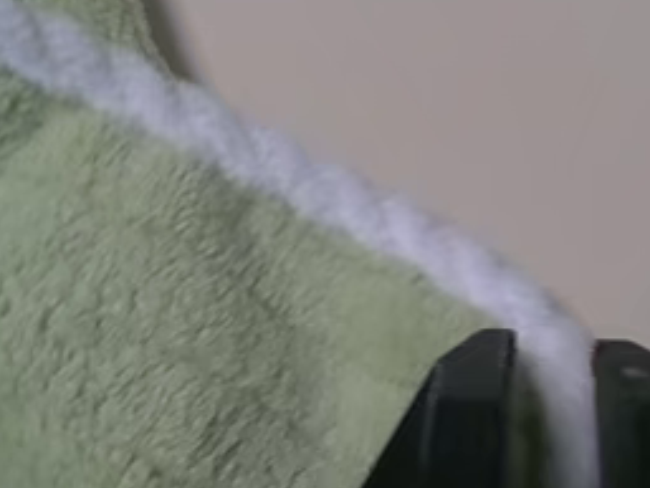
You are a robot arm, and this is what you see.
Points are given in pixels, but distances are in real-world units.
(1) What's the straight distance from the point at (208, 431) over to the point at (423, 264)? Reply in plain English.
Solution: Estimated: 34 millimeters.
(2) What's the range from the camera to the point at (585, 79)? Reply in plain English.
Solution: Maybe 151 millimeters.
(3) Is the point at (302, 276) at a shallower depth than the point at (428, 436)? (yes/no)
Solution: No.
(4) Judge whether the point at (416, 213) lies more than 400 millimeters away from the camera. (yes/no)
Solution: No.
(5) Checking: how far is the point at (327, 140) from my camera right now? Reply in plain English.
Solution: I'd estimate 154 millimeters.
